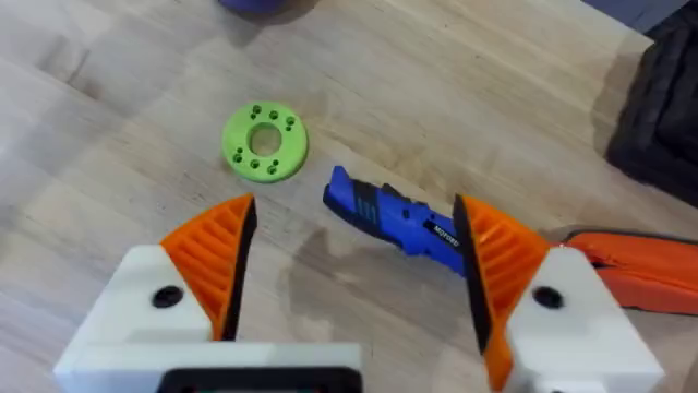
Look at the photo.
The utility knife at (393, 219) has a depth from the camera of 40cm.
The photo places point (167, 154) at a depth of 43cm.
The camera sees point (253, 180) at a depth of 43cm.
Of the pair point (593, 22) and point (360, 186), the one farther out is point (593, 22).
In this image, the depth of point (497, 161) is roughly 46cm.
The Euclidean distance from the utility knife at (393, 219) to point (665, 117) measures 29cm.
